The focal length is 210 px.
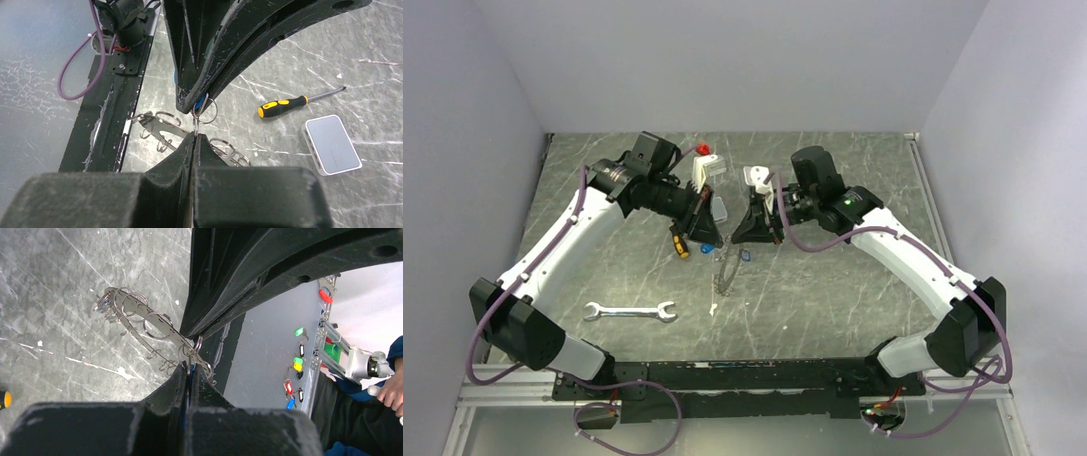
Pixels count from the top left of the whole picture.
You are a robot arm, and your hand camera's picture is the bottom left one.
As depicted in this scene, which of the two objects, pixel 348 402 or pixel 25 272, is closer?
pixel 25 272

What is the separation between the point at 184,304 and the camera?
441 mm

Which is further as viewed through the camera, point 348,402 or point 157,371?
point 348,402

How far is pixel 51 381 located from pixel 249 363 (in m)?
0.44

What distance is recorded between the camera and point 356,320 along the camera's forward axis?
1.55 metres

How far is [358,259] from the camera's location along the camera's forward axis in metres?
0.09

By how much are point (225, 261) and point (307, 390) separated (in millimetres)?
762

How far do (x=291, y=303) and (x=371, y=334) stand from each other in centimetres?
142.0

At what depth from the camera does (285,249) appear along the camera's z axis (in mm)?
85

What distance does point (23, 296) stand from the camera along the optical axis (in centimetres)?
28.8

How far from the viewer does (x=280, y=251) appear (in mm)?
86

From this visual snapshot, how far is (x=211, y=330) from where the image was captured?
0.14 m

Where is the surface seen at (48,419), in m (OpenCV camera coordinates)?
(-0.025, 0.012, 0.033)

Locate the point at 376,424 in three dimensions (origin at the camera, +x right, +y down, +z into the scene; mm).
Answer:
(714, 329, 827)

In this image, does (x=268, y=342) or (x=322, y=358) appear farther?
(x=322, y=358)

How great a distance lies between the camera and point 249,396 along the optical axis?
56.0 cm

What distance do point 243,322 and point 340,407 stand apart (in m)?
0.70
